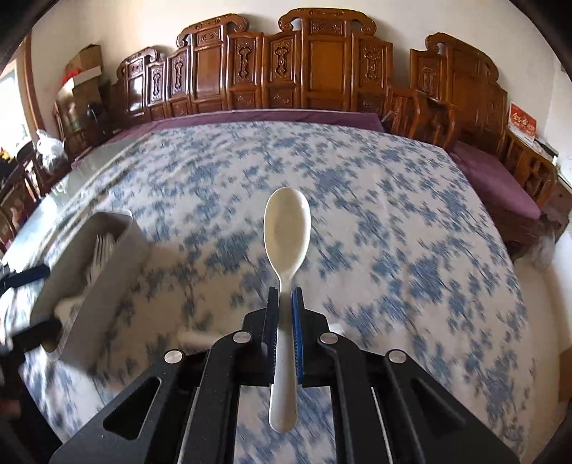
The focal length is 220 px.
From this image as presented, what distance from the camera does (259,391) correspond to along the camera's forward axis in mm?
149

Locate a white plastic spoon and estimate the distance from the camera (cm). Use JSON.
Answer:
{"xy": [286, 228], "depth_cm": 15.1}

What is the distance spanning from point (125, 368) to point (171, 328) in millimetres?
74

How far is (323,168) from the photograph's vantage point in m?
0.366

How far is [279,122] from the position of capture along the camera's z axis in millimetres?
547

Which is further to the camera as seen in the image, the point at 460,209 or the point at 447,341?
the point at 460,209

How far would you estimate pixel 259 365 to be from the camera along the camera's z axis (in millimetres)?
66

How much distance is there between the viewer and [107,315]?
0.177 metres

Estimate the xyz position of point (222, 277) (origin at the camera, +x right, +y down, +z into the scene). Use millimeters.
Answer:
(-66, 39, 227)

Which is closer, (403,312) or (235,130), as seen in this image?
(403,312)

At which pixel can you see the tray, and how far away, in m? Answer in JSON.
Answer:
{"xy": [118, 257], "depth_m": 0.195}

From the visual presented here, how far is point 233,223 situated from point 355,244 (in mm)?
155

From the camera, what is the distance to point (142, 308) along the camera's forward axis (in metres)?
0.200

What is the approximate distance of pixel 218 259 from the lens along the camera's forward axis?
243 mm

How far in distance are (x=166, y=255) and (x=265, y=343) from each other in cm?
22.5

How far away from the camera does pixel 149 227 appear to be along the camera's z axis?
28.6 cm

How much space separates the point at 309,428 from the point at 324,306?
4.58 inches

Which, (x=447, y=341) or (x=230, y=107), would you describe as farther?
(x=230, y=107)

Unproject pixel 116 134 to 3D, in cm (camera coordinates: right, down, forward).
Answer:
(-137.4, -87.3, 124.0)
